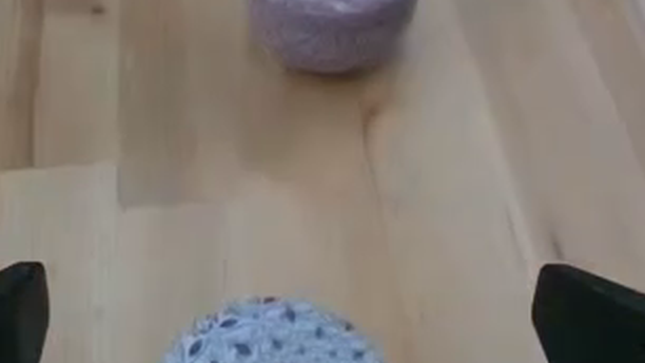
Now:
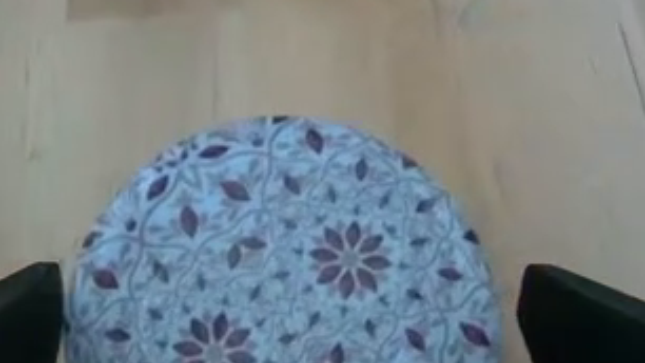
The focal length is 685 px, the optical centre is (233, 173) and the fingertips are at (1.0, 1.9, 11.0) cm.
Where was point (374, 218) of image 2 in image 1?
out of view
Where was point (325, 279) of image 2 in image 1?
out of view
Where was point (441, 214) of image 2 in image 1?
[368, 360]
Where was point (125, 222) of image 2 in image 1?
out of view
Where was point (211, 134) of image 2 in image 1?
[226, 310]
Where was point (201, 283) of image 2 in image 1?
out of view
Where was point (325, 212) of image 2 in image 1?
[297, 361]
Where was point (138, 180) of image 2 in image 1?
[183, 342]
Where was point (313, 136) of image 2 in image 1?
[289, 312]
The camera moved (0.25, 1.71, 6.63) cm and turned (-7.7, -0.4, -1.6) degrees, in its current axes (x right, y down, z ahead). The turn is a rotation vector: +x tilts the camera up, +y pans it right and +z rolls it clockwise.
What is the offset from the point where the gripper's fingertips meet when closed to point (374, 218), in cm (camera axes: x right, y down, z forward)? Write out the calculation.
Match in image 1: out of view, so can't triangulate
Depth ≈ 9.4 cm
Right of the camera = (x − centre x) × depth ÷ focal length = (374 − 233) × 9.4 ÷ 685 = 1.9 cm
Down from the camera = (y − centre y) × depth ÷ focal length = (218 − 173) × 9.4 ÷ 685 = 0.6 cm
From the fingertips = (right, down, depth) − fingertips = (1.9, 0.6, 9.4) − (1.0, 1.9, 11.0) = (0.9, -1.3, -1.6) cm
If I closed now, would that point be between the fingertips? maybe
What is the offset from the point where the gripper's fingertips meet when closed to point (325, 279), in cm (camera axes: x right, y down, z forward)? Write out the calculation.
Match in image 1: out of view, so can't triangulate
Depth ≈ 9.0 cm
Right of the camera = (x − centre x) × depth ÷ focal length = (325 − 233) × 9.0 ÷ 685 = 1.2 cm
Down from the camera = (y − centre y) × depth ÷ focal length = (279 − 173) × 9.0 ÷ 685 = 1.4 cm
From the fingertips = (right, down, depth) − fingertips = (1.2, 1.4, 9.0) − (1.0, 1.9, 11.0) = (0.2, -0.5, -2.0) cm
If I closed now, would that point be between the fingertips? maybe
